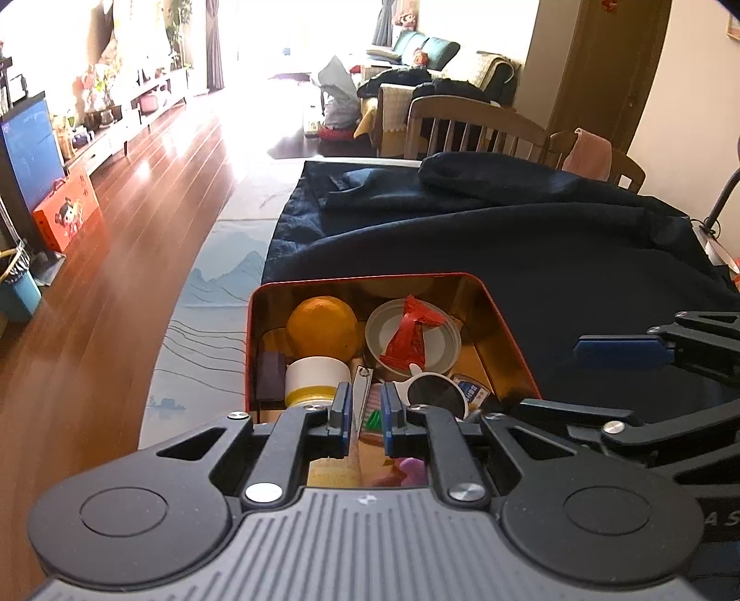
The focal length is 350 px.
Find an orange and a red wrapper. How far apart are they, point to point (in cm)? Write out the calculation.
Orange: pixel (322, 326), depth ~ 23.5 cm
Red wrapper: pixel (404, 349), depth ~ 24.9 cm
Offset across the image ~ 6.0 cm
Depth offset = 24.9 - 23.5 = 1.4 cm
Distance = sqrt(offset across the image**2 + depth offset**2) = sqrt(6.0**2 + 1.4**2) = 6.2 cm
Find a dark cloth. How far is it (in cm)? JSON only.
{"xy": [404, 76], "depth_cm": 192.6}
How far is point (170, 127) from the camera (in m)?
2.678
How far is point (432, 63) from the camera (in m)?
2.348
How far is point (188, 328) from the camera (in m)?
0.291
